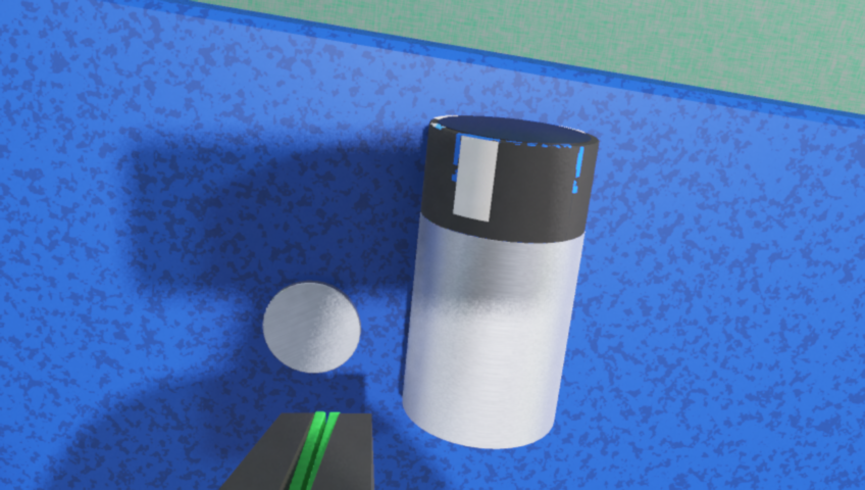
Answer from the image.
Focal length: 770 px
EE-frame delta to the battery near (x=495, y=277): right: 2.9 cm; up: 2.7 cm; forward: 1.4 cm
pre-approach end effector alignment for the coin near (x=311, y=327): left: 1.1 cm; up: 0.4 cm
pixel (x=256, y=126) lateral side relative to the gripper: left
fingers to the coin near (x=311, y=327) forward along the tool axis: 4.4 cm
